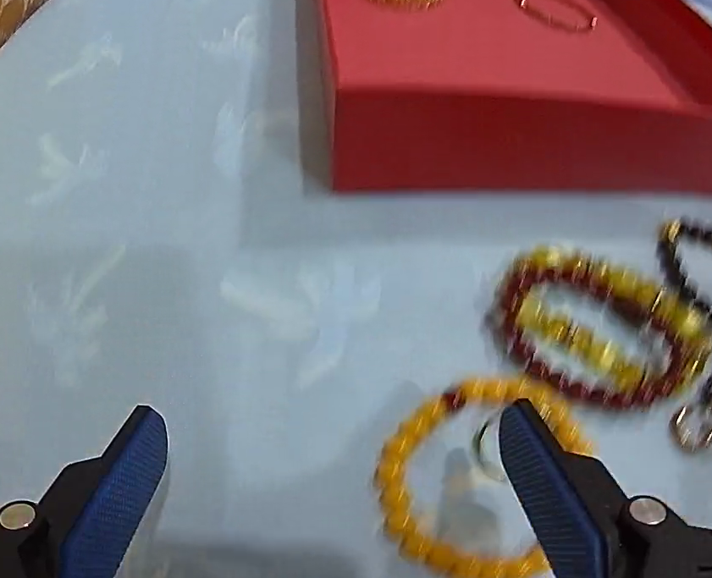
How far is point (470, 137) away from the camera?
173mm

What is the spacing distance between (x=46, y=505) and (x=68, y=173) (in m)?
0.163

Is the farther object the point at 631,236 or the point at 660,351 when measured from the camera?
the point at 631,236

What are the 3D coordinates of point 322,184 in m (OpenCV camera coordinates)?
(-0.013, -0.040, 0.197)

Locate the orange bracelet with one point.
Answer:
(414, 513)

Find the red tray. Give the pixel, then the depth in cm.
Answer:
[541, 157], 18.4 cm

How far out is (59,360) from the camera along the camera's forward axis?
0.481 feet

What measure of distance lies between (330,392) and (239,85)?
15.9 cm

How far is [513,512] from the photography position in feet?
0.439

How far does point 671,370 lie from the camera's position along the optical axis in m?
0.151

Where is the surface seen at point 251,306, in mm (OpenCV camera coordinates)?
(-34, 6, 165)

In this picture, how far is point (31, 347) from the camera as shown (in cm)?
14.8

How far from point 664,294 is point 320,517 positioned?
0.475ft

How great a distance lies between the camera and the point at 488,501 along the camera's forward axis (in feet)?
0.444

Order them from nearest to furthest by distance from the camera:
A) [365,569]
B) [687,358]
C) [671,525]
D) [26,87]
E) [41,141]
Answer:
1. [671,525]
2. [365,569]
3. [687,358]
4. [41,141]
5. [26,87]

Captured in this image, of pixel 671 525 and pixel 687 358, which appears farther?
pixel 687 358

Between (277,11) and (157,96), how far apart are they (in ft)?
0.341

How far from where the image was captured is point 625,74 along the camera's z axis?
0.268m

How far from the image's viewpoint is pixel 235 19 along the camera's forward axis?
271 mm
